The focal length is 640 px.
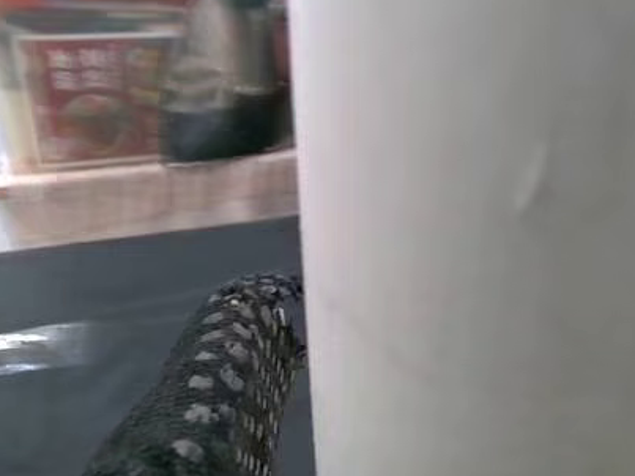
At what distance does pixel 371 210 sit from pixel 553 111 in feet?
0.054

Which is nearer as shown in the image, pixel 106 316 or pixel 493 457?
pixel 493 457

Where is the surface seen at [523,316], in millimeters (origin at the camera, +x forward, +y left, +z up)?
(50, -17, -6)

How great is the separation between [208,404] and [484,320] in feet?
0.098

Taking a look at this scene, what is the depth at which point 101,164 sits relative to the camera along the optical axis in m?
0.872

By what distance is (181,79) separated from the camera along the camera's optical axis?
864mm

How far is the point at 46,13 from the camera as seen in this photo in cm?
81.3

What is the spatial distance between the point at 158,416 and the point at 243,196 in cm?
85.2

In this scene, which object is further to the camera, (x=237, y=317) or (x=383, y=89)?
(x=237, y=317)

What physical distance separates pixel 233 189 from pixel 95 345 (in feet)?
1.647

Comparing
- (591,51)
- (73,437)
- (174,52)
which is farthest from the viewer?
(174,52)

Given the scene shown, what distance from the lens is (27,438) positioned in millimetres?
334

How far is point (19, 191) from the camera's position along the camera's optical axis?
2.734ft

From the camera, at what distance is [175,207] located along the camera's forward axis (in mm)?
890

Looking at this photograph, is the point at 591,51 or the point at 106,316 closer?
the point at 591,51

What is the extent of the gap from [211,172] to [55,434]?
58.4 centimetres

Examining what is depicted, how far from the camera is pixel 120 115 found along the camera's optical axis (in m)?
0.863

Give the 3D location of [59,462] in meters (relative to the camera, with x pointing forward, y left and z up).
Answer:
(0.317, 0.126, -0.110)

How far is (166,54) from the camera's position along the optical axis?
85.5 centimetres

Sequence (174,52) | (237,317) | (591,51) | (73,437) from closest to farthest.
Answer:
1. (591,51)
2. (237,317)
3. (73,437)
4. (174,52)

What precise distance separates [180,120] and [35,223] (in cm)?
22.9

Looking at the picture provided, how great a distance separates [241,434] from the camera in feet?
0.212

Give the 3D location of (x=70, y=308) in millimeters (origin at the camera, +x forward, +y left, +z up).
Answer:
(472, 178, -51)
